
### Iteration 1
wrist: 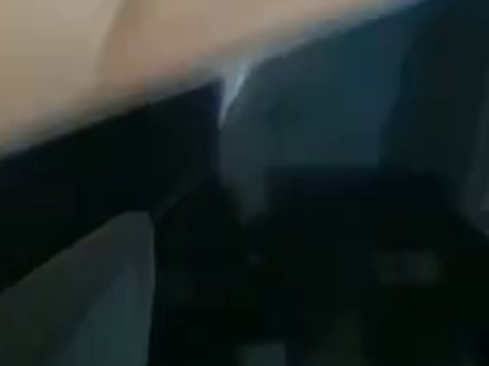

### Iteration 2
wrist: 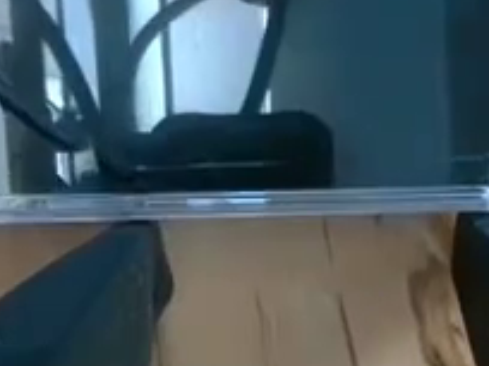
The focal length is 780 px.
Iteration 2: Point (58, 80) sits 10.6 cm from the camera.
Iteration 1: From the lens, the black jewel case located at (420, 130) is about 14.5 cm away.
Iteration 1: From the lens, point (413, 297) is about 14.8 cm away.
